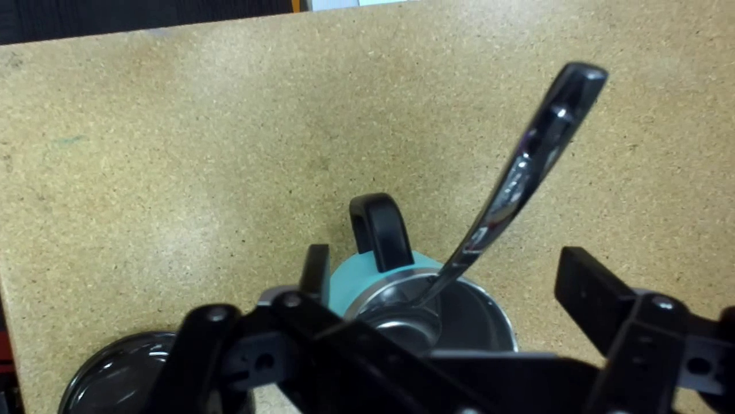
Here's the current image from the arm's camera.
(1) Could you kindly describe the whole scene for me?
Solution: A black gripper is positioned over a speckled tan tabletop, with a light teal mug near its fingers. The mug has a black handle and a shiny metal utensil leaning in it. Part of a dark, glossy round object is visible at the lower left.
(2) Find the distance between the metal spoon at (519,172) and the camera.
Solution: 13.3 centimeters
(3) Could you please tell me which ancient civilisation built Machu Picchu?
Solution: The Inca civilisation.
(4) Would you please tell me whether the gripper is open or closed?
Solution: It is open.
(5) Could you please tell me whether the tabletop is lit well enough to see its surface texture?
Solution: Yes, the tabletop is lit well enough for its fine speckles to be visible.
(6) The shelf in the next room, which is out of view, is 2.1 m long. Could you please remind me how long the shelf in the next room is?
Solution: The shelf in the next room is 2.1 m long.
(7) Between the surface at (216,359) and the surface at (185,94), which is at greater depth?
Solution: the surface at (185,94)
